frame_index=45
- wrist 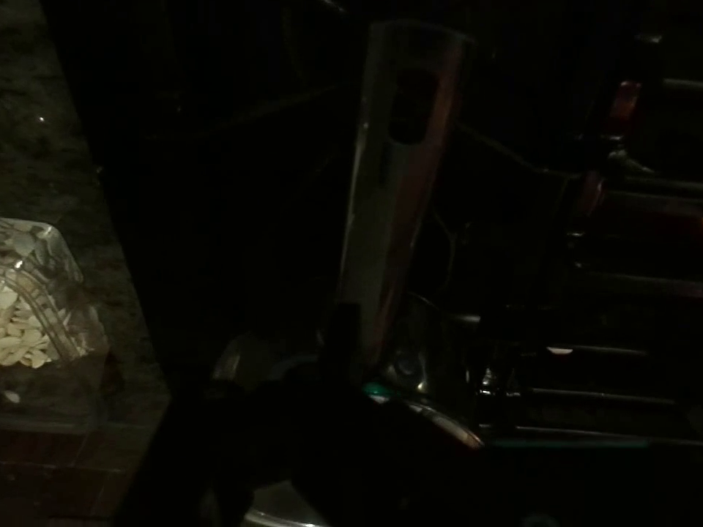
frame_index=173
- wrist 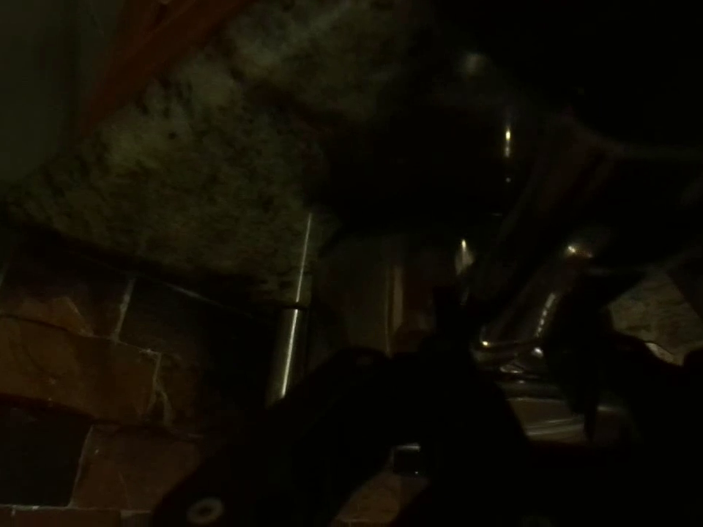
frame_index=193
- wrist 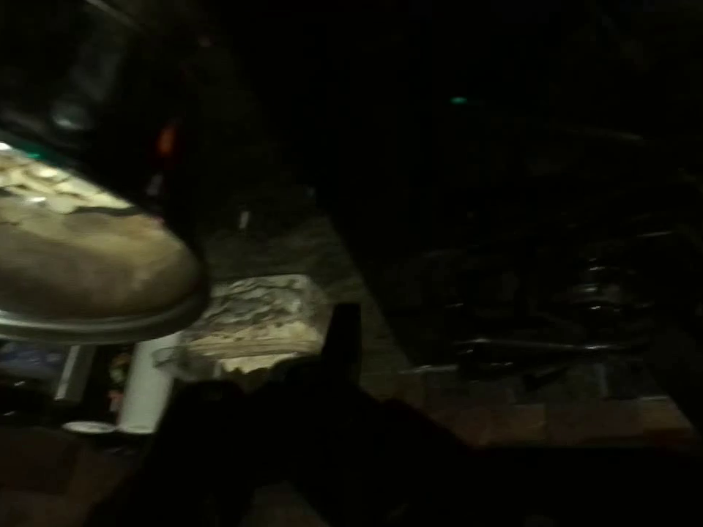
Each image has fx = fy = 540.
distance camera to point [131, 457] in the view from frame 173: 35.4 cm
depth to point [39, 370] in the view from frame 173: 33.2 cm
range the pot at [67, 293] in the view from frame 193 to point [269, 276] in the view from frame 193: 15.1 cm
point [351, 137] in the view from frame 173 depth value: 21.6 cm
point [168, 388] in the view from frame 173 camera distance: 38.3 cm
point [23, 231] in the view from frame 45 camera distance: 38.1 cm
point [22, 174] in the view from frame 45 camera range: 36.5 cm
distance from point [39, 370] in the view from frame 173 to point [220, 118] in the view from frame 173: 20.9 cm
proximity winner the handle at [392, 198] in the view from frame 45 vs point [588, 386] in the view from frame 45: The handle at [392, 198] in the view from frame 45
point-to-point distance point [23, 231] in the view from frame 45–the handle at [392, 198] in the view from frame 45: 31.5 cm
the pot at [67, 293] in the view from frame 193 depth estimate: 30.4 cm
